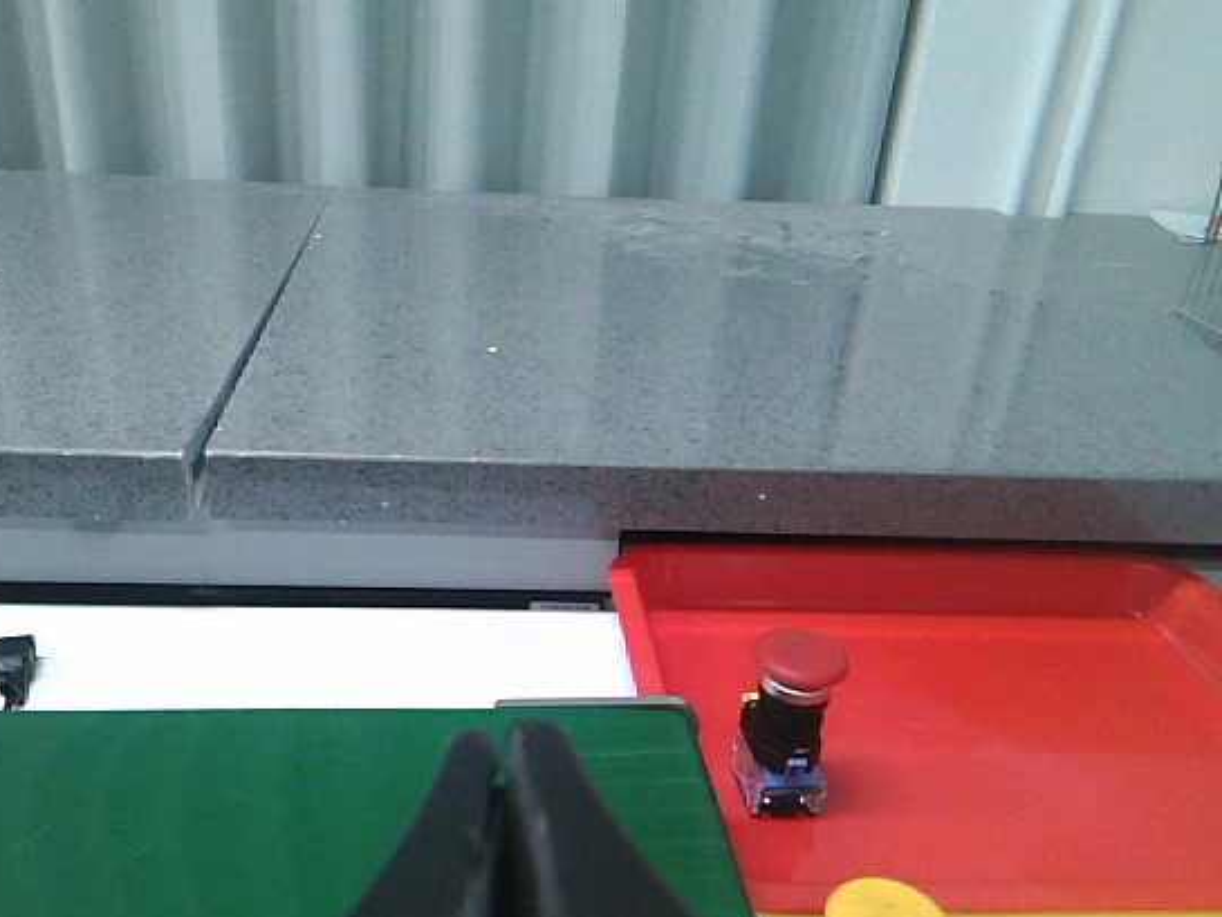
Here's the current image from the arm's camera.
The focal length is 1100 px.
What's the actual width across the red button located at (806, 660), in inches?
roughly 1.4 inches

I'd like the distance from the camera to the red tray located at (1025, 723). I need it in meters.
0.540 meters or so.

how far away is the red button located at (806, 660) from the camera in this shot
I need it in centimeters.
It's 45.2 centimeters away.

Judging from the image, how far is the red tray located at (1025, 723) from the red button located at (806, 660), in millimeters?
It's about 163 millimeters.

